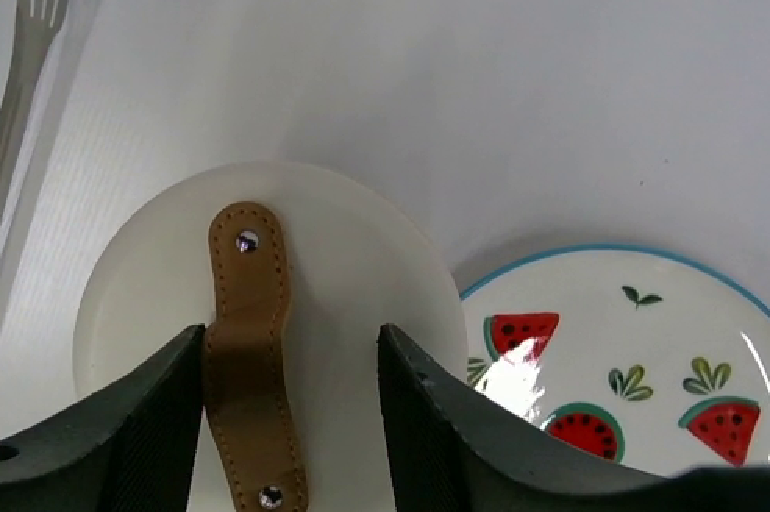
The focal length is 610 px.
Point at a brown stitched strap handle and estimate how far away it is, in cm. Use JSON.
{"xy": [255, 361], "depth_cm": 13.6}
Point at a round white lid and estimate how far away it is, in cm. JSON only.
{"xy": [344, 280], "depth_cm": 14.5}
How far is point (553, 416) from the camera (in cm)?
29.5
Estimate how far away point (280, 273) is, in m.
0.141
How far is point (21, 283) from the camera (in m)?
0.328
